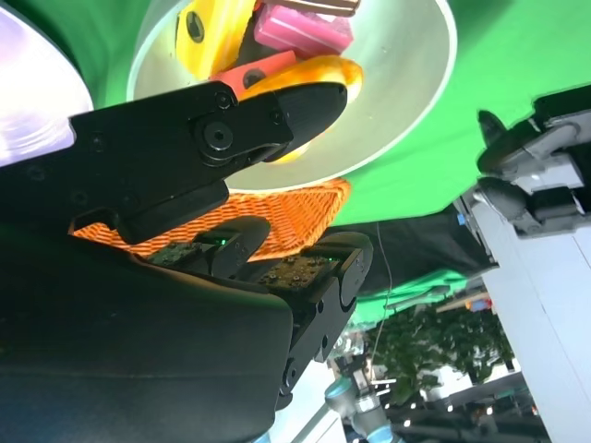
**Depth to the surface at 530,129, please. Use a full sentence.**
The estimated depth of the surface at 530,129 from the camera is 10.2 inches.

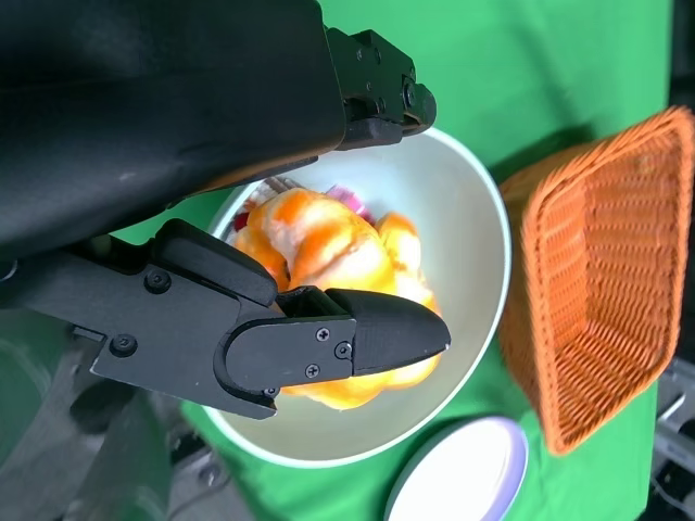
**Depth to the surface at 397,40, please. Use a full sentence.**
The estimated depth of the surface at 397,40 from the camera is 11.3 inches.

